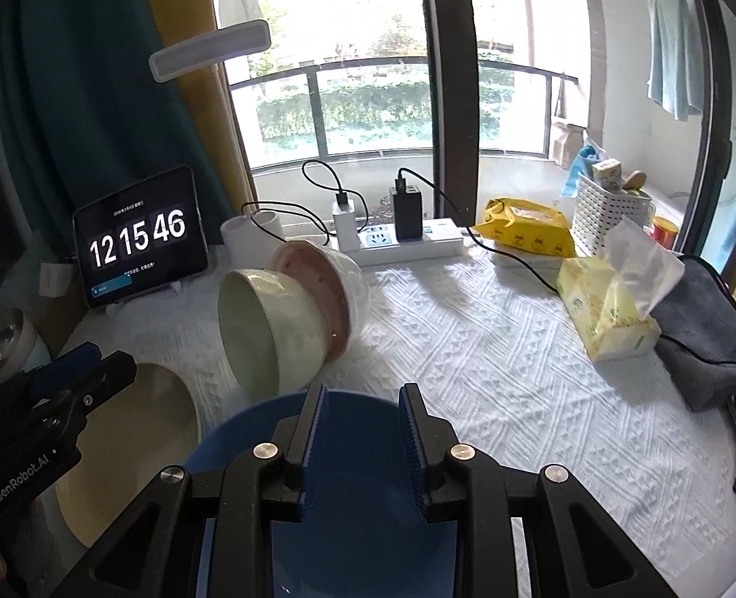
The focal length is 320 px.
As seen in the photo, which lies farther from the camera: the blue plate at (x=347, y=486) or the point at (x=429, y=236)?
the point at (x=429, y=236)
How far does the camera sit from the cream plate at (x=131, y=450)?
8.5 inches
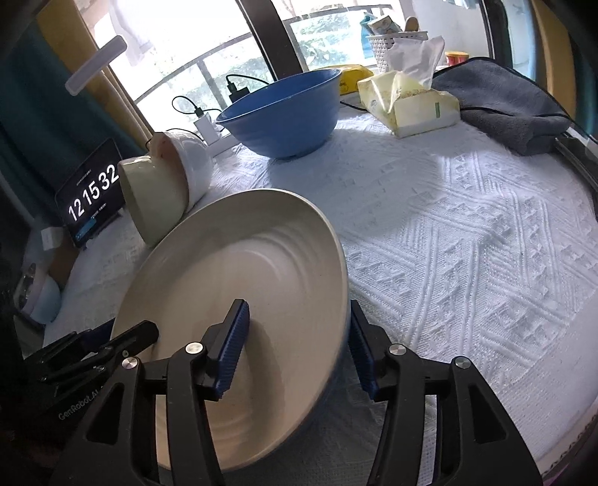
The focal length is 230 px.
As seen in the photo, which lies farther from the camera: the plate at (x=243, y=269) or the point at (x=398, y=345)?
the plate at (x=243, y=269)
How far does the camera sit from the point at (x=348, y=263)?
5.9 inches
